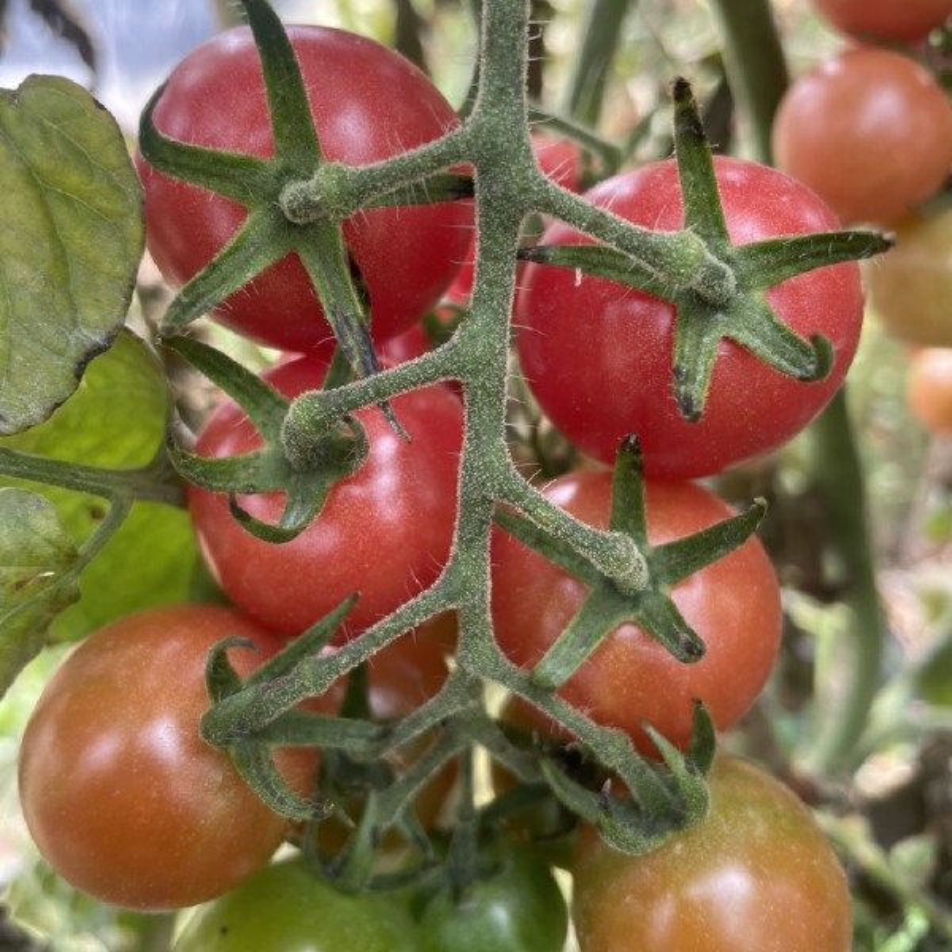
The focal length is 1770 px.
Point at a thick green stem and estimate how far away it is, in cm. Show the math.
Pixel: (856, 597)
Endpoints: (843, 391), (849, 768)
Size in pixels = √((849 - 843)² + (768 - 391)²) = 377 px
Actual size ≈ 5.6 cm
Distance from the camera = focal length · actual size / size in pixels = 1770 · 5.6 / 377 = 26.3 cm
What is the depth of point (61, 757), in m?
0.16
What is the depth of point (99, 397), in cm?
16.9
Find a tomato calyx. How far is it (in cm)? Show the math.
Pixel: (740, 261)
Endpoints: (673, 99), (822, 378)
Size in pixels = √((822 - 673)² + (378 - 99)²) = 316 px
Actual size ≈ 2.5 cm
Distance from the camera = focal length · actual size / size in pixels = 1770 · 2.5 / 316 = 14.0 cm
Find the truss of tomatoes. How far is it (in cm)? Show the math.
Pixel: (414, 484)
Endpoints: (46, 852), (738, 161)
Size in pixels = √((738 - 46)² + (852 - 161)²) = 978 px
Actual size ≈ 8.5 cm
Distance from the camera = focal length · actual size / size in pixels = 1770 · 8.5 / 978 = 15.4 cm
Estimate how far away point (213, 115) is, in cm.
14.6
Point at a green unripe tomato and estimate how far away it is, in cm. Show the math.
Pixel: (500, 911)
Endpoints: (421, 933), (560, 894)
Size in pixels = √((560 - 421)² + (933 - 894)²) = 144 px
Actual size ≈ 1.4 cm
Distance from the camera = focal length · actual size / size in pixels = 1770 · 1.4 / 144 = 17.2 cm
